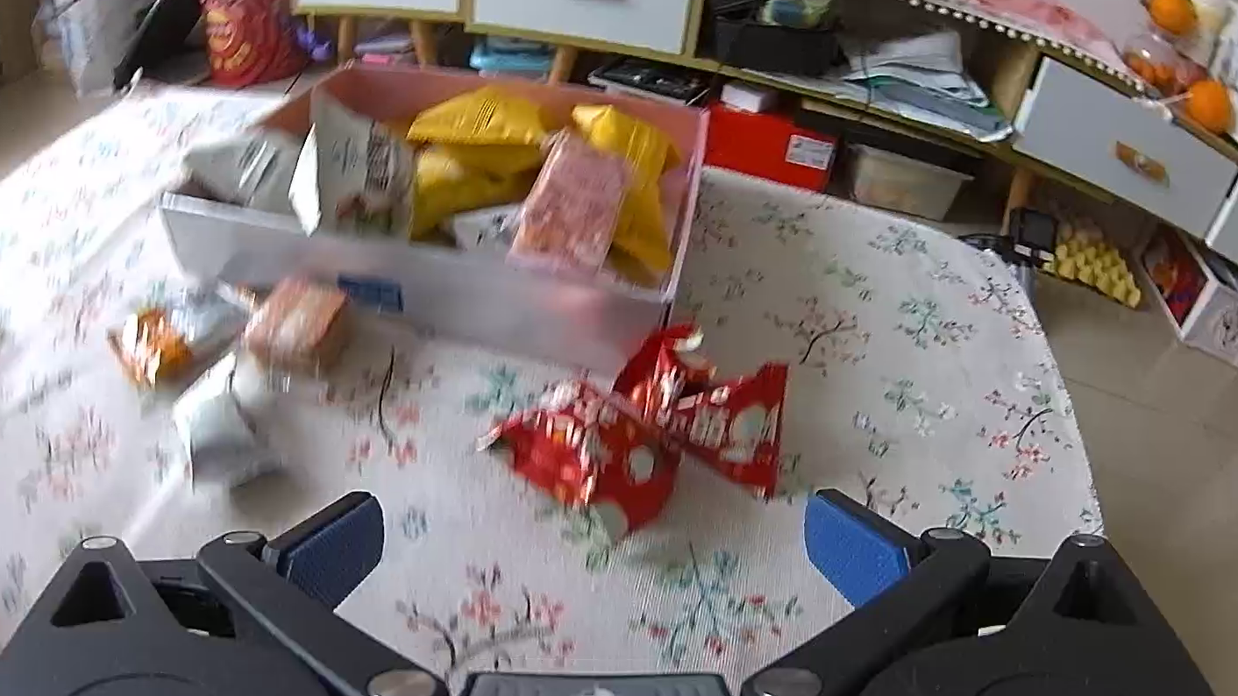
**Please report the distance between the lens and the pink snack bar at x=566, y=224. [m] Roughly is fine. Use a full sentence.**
The estimated depth of the pink snack bar at x=566, y=224 from the camera is 0.25 metres.

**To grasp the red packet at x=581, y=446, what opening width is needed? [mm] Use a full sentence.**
Measured across, the red packet at x=581, y=446 comes to 39 millimetres.

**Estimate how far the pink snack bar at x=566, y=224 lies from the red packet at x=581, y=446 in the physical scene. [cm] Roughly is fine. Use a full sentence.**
Going straight from the red packet at x=581, y=446 to the pink snack bar at x=566, y=224 covers 9 centimetres.

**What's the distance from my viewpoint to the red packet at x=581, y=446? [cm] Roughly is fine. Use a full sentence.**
The red packet at x=581, y=446 sits 21 centimetres from the camera.

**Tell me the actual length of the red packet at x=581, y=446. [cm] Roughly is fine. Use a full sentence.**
The span of the red packet at x=581, y=446 along its longest direction is 6 centimetres.

